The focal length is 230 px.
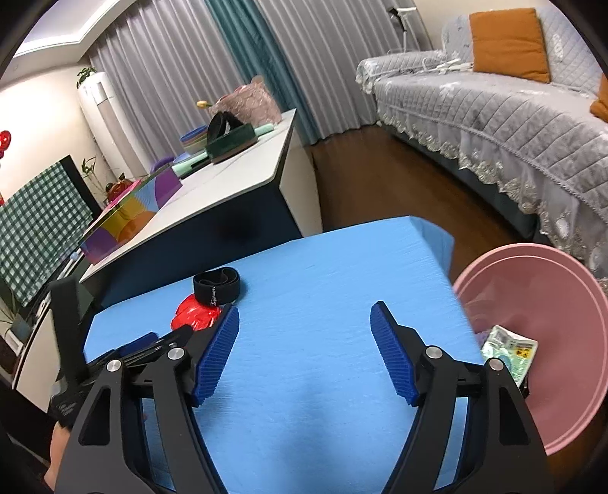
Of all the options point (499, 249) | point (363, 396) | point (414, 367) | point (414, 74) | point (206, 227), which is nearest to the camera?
point (414, 367)

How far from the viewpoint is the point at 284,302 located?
0.243 m

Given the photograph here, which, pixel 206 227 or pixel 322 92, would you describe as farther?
pixel 322 92

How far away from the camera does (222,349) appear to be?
8.8cm

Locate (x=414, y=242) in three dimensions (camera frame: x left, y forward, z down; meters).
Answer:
(-0.121, 0.236, -0.008)

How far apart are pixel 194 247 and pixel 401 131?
3.877 ft

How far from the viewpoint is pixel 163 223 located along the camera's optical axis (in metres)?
0.319

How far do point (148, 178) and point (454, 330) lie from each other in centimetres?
56.6

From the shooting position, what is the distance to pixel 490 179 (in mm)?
466

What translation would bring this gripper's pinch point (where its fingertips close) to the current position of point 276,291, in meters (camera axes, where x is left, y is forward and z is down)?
(0.032, 0.130, 0.010)

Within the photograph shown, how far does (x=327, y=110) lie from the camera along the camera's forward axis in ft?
5.763

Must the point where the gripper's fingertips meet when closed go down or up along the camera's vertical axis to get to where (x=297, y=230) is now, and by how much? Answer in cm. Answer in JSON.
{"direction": "up", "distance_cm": 6.3}

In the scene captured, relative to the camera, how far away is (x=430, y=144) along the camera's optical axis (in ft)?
2.547

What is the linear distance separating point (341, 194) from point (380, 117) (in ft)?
2.430

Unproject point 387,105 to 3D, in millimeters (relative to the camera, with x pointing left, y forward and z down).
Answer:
(-472, 1083, -822)

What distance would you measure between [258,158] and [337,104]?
1.775 metres

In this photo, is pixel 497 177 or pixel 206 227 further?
pixel 497 177

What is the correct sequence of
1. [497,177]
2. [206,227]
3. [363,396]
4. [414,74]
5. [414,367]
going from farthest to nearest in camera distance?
[414,74]
[497,177]
[206,227]
[363,396]
[414,367]

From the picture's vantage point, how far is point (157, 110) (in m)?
1.601

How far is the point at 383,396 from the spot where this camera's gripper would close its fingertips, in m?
0.089

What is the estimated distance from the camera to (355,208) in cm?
91.6

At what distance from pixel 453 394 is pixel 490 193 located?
0.714 metres

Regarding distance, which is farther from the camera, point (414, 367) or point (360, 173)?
point (360, 173)

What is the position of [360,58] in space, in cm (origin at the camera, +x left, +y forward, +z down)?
(-47.5, 143.1, -161.0)

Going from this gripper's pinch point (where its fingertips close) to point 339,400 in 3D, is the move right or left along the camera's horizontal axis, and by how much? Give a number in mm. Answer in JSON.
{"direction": "right", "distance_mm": 25}

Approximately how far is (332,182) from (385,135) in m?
0.726

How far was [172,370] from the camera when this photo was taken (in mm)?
61
